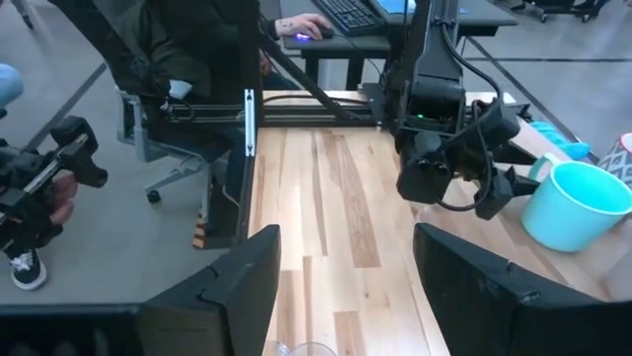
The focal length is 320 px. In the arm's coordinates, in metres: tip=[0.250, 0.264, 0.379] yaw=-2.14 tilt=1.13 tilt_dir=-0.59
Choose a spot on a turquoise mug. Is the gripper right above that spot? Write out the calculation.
Turquoise mug: at (587, 211)
Spot straight below the gripper: below the image
Gap right in the image ~ 0.296 m
Gap up in the image ~ 0.156 m
Image right, in the arm's axes = (cos(yaw), sin(yaw)) = (cos(-2.14), sin(-2.14)) = (-0.539, -0.842)
Image up, in the arm's axes = (-sin(yaw), cos(yaw)) = (0.842, -0.539)
Move = gap right * image right + gap up * image up = 0.296 * (-0.539, -0.842) + 0.156 * (0.842, -0.539) = (-0.028, -0.333) m
Target = tip + move = (0.250, 0.264) + (-0.028, -0.333) = (0.222, -0.069) m
Length of the move = sqrt((-0.028)**2 + (-0.333)**2) = 0.334 m
Lined up (within 0.02 m)? 0.334 >= 0.02, so no
